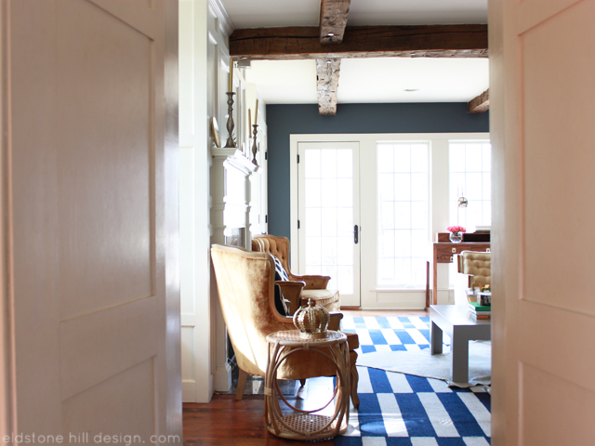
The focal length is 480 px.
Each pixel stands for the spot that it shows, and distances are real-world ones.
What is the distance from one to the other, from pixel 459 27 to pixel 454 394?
8.51 ft

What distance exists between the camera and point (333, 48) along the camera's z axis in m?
3.58

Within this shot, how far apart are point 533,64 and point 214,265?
201 centimetres

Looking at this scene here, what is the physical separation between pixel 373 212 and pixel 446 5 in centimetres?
308

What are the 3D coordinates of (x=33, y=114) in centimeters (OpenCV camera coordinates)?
(-44, -18, 78)

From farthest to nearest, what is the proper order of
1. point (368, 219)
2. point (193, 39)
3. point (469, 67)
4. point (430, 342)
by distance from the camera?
point (368, 219) > point (469, 67) > point (430, 342) > point (193, 39)

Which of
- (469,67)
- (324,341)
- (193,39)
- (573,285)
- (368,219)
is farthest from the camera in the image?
(368,219)

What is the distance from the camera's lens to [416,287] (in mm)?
6140

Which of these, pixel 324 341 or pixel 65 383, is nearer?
pixel 65 383

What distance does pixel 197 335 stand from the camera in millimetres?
2960

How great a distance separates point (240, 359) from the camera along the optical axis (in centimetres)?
276

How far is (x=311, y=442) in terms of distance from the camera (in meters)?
2.36

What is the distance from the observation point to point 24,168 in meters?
0.76

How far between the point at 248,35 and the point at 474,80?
105 inches

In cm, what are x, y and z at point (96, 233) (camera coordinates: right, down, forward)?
(-41, 2, 97)

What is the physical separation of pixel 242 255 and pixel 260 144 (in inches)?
123

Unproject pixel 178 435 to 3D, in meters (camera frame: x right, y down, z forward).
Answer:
(-0.34, 0.61, 1.36)

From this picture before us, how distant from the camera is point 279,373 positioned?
97.9 inches

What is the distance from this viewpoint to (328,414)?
106 inches

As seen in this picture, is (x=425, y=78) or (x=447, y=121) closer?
(x=425, y=78)

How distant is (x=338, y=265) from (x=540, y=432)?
4969mm

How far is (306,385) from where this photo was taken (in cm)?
325

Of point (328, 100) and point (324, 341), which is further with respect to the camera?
point (328, 100)
